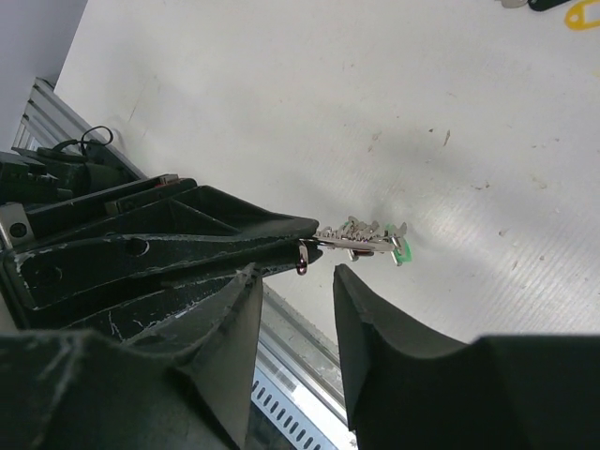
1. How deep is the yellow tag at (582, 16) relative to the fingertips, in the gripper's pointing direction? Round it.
24 centimeters
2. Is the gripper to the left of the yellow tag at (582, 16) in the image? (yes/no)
yes
